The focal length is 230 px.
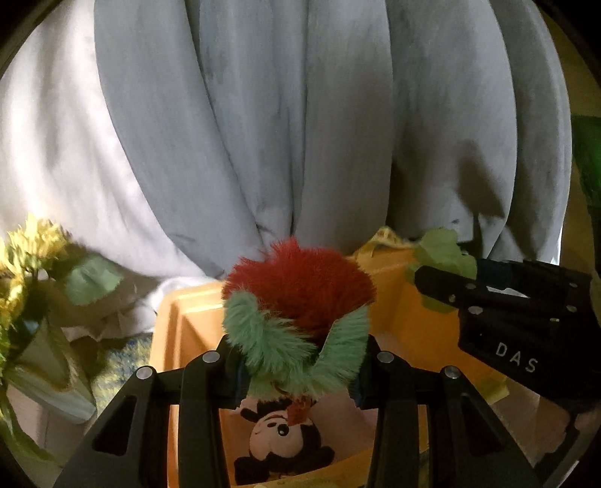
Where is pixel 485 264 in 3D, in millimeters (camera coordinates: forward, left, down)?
(123, -131, 7)

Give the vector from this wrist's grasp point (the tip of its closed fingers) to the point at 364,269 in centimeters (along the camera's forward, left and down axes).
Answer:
(11.0, -7.2, -1.9)

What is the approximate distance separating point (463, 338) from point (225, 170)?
0.752ft

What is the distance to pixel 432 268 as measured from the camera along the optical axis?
5.06 inches

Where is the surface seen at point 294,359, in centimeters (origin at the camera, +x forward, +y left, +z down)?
(7.6, 0.1, 3.7)

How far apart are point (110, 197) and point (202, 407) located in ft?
1.008

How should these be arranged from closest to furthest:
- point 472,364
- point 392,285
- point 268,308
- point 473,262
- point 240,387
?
point 240,387 → point 268,308 → point 473,262 → point 472,364 → point 392,285

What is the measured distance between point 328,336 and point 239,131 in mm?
202

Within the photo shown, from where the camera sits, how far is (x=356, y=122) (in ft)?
0.638

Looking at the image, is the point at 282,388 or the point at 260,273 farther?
the point at 260,273

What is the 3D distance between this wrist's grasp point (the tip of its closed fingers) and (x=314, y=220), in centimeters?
15.4

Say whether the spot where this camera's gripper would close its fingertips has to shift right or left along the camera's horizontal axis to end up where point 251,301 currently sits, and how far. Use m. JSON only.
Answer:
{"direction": "left", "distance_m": 0.018}

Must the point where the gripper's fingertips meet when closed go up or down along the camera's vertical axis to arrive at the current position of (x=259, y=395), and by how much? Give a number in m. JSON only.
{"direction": "down", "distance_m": 0.023}

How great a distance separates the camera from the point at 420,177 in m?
0.279

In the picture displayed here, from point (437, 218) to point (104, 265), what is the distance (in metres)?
0.487

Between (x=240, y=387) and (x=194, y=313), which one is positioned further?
(x=194, y=313)

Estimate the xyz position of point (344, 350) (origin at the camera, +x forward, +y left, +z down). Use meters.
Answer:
(0.075, -0.016, 0.033)

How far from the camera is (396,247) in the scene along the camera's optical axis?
249 millimetres

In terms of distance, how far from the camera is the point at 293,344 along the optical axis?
7.9 cm

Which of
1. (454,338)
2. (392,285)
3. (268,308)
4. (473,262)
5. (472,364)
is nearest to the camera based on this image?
(268,308)

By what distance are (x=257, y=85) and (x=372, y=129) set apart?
12.2 cm

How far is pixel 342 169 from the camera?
0.225 metres

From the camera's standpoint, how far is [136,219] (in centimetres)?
26.6

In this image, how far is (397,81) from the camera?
22.1 cm

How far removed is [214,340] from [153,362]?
0.094 m

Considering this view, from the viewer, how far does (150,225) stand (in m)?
0.288

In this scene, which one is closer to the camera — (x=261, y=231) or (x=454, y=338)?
(x=454, y=338)
